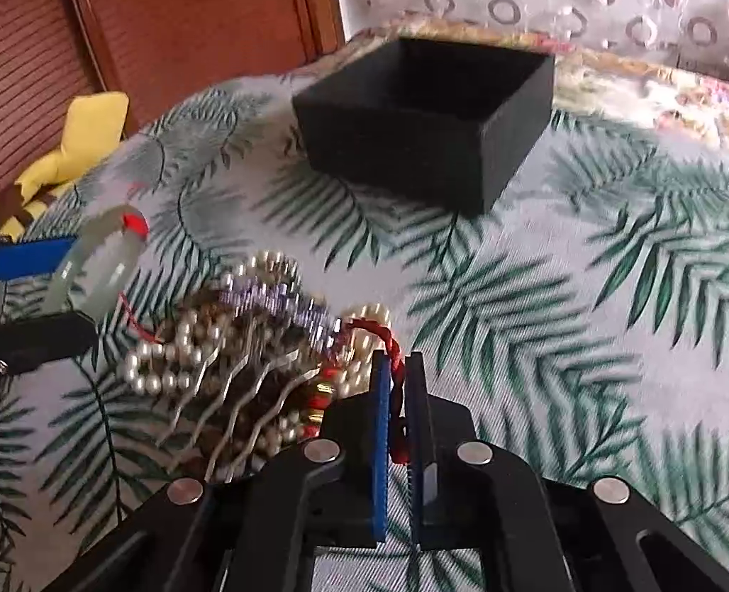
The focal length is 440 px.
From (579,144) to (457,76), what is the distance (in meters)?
0.104

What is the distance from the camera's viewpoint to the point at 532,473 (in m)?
0.075

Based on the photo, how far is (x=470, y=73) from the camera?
281mm

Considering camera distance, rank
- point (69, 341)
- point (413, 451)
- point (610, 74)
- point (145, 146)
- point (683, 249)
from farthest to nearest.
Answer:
point (610, 74), point (145, 146), point (683, 249), point (69, 341), point (413, 451)

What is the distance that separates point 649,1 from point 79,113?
6.653ft

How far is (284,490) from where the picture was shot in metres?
0.073

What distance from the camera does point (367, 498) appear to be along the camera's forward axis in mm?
76

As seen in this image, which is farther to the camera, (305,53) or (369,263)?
(305,53)

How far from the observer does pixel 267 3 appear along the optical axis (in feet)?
3.417

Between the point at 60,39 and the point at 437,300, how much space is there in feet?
3.142

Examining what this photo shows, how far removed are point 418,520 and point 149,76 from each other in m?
1.072

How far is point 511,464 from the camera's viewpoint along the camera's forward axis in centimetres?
7.9

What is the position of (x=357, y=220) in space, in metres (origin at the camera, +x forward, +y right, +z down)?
(0.244, -0.004, -0.042)

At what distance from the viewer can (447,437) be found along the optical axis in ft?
0.294

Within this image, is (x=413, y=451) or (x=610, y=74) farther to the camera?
(x=610, y=74)

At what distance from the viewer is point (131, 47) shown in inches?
30.00

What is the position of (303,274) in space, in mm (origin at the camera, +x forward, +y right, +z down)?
(224, -31, -11)

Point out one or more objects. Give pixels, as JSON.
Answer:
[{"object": "red cord bracelet", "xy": [382, 328]}]
